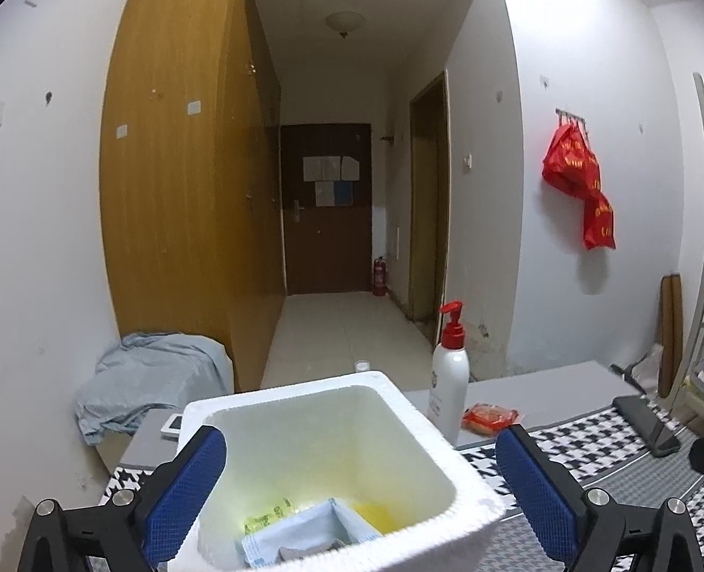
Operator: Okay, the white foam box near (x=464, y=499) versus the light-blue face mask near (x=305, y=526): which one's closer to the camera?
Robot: The white foam box is closer.
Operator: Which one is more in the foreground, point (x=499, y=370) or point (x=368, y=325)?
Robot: Point (x=499, y=370) sits closer.
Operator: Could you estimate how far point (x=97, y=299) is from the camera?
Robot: Somewhere near 1.10 meters.
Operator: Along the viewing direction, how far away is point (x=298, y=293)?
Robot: 3.93 meters or so.
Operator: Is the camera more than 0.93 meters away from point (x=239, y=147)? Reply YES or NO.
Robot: YES
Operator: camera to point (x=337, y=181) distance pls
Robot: It's roughly 3.67 meters from the lens.
